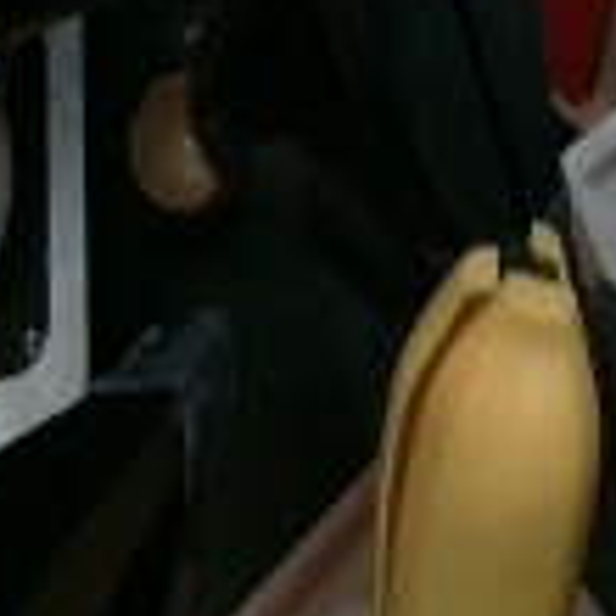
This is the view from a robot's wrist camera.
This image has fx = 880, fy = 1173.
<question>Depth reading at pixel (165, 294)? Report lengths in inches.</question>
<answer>13.7</answer>
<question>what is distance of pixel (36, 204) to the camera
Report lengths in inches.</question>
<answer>13.1</answer>
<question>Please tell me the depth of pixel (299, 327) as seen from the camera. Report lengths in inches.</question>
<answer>13.3</answer>
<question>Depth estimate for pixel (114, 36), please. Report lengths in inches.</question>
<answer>14.8</answer>
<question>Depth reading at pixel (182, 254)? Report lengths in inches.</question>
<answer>13.8</answer>
